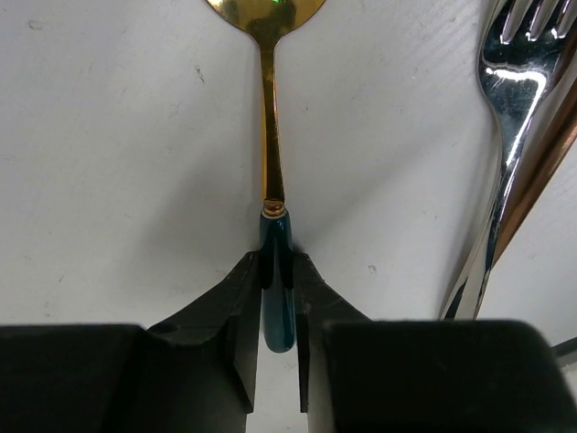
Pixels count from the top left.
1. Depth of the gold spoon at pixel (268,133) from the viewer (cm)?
11.4
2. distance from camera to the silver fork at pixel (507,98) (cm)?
10.4
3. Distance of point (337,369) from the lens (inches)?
1.3
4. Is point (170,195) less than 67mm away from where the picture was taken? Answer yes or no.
no
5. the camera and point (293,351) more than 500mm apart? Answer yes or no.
no
